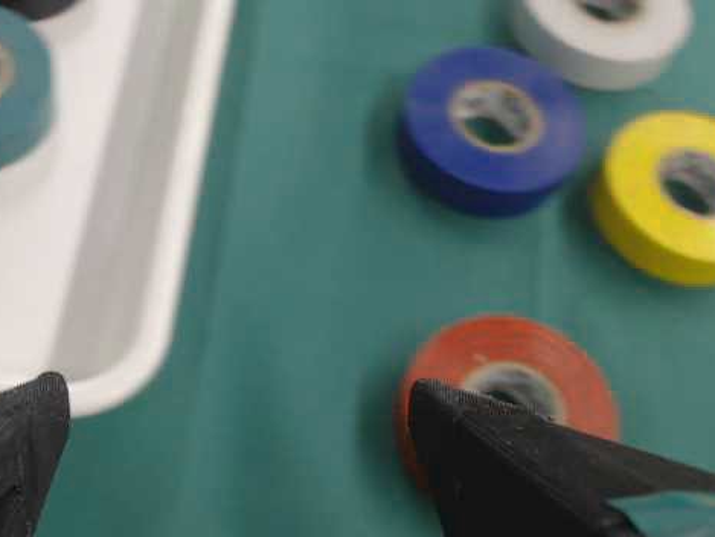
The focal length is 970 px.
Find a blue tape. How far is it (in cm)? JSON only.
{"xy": [474, 179], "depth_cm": 37.5}
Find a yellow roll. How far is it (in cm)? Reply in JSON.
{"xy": [663, 189], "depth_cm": 40.1}
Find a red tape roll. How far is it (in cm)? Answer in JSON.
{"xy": [505, 357], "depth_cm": 34.2}
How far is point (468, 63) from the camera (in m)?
0.402
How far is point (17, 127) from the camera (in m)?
0.363
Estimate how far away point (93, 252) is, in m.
0.364
